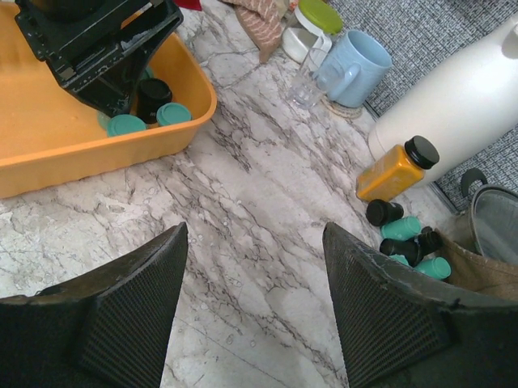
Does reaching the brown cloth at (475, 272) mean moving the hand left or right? right
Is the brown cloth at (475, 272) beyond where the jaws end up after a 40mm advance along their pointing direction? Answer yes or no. yes
